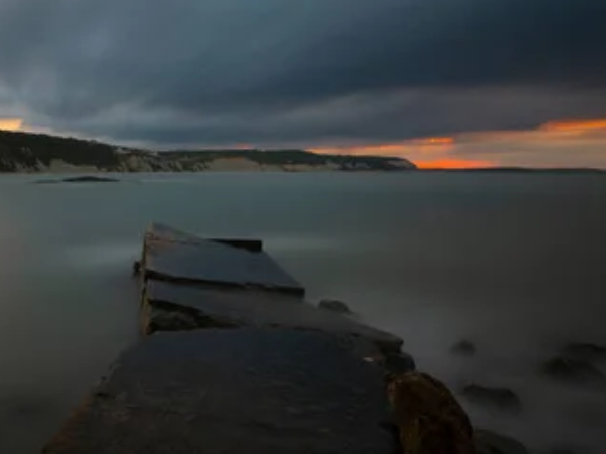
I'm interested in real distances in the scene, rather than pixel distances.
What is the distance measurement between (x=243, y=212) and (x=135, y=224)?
9331mm

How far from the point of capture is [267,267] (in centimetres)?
1078

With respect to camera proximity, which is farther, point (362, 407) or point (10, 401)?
point (10, 401)

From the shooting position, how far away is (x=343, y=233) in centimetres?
2364

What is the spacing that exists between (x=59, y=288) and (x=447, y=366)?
25.2 ft

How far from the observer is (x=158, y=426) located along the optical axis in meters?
3.33

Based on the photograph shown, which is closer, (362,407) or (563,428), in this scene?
(362,407)

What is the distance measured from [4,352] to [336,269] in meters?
9.83

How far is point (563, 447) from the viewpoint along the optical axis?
555cm

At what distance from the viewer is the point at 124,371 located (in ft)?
13.9

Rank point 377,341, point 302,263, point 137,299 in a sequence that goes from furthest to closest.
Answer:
point 302,263 → point 137,299 → point 377,341

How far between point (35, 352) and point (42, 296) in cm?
385

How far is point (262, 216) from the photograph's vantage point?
1248 inches

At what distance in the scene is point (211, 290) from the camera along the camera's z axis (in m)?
7.97

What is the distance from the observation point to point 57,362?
645 cm

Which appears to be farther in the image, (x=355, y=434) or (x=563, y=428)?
(x=563, y=428)

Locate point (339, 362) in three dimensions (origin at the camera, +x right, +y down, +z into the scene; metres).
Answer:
(0.28, 1.12, 4.73)

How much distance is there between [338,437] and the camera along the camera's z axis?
3.40 m

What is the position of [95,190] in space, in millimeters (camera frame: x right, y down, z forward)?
(-23537, -4158, 59873)

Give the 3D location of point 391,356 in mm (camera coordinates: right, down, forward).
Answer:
(916, 1407, 6301)

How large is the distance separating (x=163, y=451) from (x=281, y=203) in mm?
40714

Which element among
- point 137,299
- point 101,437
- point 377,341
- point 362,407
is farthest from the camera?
point 137,299

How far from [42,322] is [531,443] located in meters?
6.69
